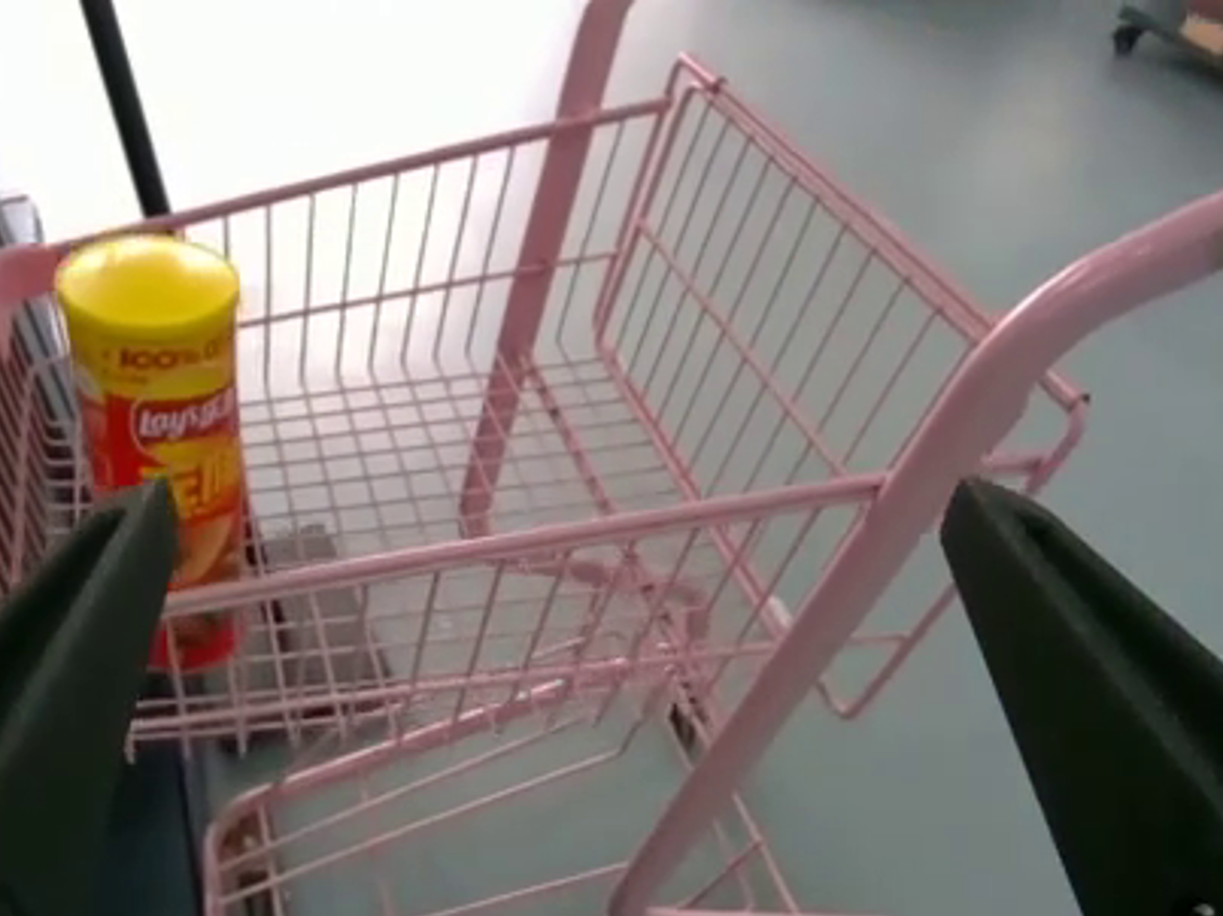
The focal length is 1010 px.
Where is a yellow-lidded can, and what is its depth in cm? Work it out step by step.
Location: (150, 289)
Endpoints: (84, 413), (236, 408)
Apparent size = √((236 - 84)² + (413 - 408)²) = 152 px
True size ≈ 6.0 cm
Distance from the camera = focal length × true size / apparent size = 1010 × 6.0 / 152 = 39.9 cm
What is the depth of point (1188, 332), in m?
1.809
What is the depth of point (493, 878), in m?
1.058
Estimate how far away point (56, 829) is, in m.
0.090
